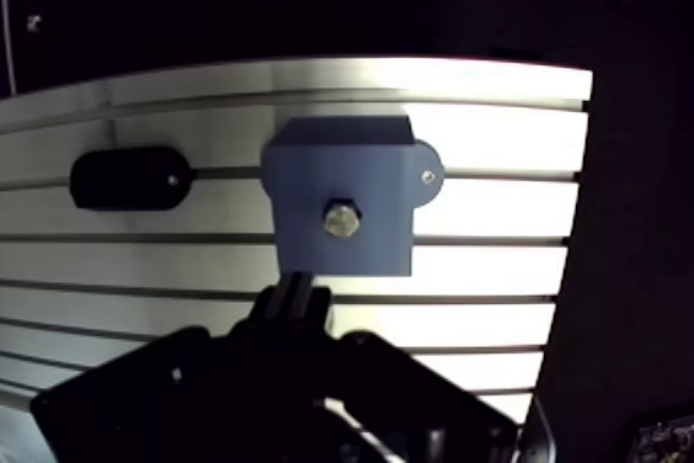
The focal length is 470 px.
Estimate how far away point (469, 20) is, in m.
1.075
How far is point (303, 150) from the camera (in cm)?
22.8
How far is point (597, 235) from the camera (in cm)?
138.4
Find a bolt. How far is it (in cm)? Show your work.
Pixel: (341, 219)
Edge pixels: (342, 201), (342, 237)
Span in pixels = 237 - 201 = 36 px
Physical span: about 1.8 cm
Distance = focal length * physical span / span in pixels = 470 * 1.8 / 36 = 23.5 cm
